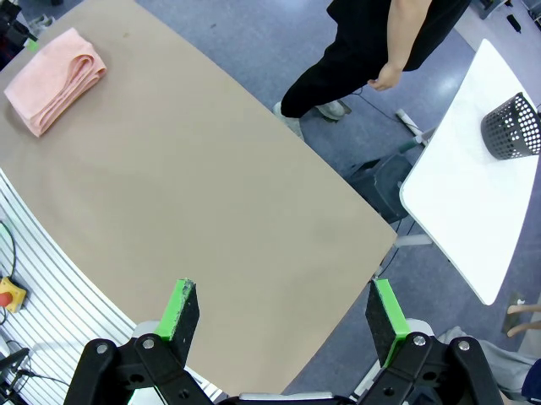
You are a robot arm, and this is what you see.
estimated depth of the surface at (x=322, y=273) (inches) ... 29
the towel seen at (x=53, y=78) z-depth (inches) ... 23
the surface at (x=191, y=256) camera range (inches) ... 26
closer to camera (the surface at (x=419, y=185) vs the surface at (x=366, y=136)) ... surface at (x=419, y=185)
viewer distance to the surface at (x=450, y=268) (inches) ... 74
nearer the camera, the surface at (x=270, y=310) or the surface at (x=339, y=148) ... surface at (x=270, y=310)
